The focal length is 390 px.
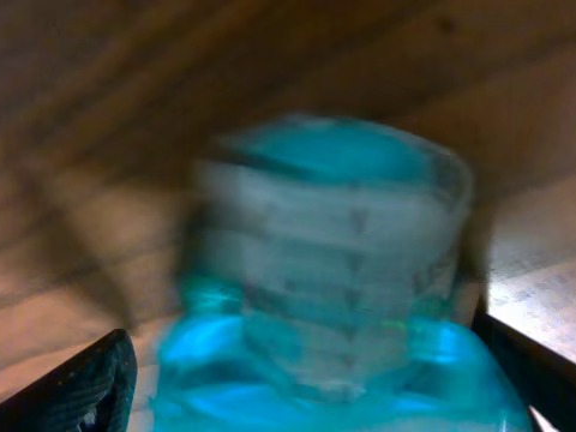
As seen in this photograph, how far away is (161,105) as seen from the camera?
0.240ft

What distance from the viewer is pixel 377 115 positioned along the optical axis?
0.072 meters

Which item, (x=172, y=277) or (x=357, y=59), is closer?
(x=357, y=59)

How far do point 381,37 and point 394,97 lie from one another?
11 mm

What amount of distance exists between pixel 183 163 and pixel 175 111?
1.1 cm

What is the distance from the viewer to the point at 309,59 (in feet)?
0.222

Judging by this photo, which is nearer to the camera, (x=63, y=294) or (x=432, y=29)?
(x=432, y=29)

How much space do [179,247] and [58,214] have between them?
0.028 metres

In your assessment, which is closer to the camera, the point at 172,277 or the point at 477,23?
the point at 477,23

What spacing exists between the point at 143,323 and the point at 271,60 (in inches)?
2.88

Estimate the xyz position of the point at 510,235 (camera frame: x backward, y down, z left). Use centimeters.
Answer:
(-8.2, 0.4, -4.7)

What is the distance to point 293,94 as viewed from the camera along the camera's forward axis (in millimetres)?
71

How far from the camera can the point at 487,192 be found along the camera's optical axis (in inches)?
3.05

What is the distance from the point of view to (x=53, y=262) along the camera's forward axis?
0.306 ft

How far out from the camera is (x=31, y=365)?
0.369 ft

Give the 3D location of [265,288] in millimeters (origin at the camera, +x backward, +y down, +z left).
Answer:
(-81, 15, 5)

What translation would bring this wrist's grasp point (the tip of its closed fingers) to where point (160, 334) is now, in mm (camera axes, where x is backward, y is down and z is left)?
(-8, -3, 35)

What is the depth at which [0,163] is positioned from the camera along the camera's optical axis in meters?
0.081

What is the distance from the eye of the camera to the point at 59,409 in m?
0.063

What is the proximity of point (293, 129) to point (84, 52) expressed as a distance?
0.131 ft

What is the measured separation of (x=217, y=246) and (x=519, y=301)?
71 mm

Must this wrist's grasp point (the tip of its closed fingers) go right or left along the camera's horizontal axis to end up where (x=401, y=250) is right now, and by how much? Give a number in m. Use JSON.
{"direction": "right", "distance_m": 0.021}

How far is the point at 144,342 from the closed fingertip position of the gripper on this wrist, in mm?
41

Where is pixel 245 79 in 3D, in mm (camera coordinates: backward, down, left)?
(-70, -25, 8)
